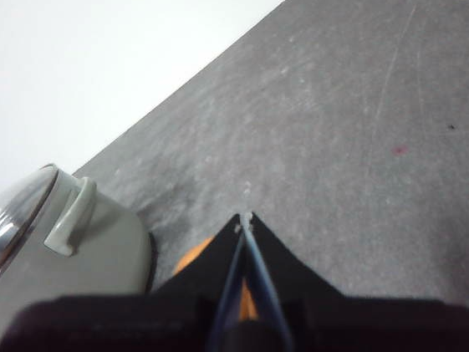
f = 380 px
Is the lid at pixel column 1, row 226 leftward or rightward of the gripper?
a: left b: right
a: left

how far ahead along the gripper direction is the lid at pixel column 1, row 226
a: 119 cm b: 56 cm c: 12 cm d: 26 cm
d: 26 cm

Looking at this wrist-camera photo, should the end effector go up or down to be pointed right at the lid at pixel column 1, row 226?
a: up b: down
b: down

